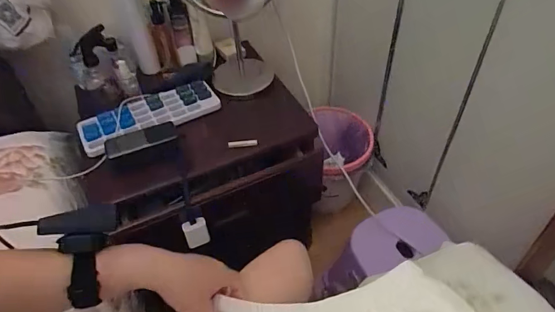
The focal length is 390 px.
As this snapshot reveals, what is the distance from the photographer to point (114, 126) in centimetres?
81.1

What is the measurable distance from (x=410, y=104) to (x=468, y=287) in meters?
0.629

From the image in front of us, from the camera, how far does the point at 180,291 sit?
0.433 m

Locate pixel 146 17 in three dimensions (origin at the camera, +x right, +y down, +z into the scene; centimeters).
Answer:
(-28.8, -30.6, 85.4)

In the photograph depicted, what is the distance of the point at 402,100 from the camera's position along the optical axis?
1086mm

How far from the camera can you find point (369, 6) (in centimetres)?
121.6

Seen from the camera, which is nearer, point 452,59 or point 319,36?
point 452,59

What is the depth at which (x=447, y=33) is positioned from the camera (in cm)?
93.6

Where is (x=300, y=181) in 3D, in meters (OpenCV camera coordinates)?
(0.052, 0.057, 0.882)

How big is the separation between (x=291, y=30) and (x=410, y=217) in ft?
2.544

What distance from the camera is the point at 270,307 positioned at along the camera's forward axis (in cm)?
51.5

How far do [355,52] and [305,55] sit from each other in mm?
191

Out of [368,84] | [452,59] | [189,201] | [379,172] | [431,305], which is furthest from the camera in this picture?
[368,84]

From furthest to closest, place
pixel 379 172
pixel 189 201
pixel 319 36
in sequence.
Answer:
pixel 319 36 > pixel 379 172 > pixel 189 201

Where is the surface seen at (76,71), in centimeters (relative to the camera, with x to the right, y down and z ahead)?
(-45.7, -19.4, 89.3)

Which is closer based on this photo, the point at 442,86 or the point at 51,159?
the point at 51,159

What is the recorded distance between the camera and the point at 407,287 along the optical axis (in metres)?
0.532

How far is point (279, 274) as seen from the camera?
0.640 meters

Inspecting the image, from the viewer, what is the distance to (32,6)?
2.384 feet

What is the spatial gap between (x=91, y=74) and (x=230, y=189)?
1.366ft

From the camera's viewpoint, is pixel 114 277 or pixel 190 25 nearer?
pixel 114 277

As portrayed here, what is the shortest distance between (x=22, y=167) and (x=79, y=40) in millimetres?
283

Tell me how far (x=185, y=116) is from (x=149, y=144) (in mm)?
131
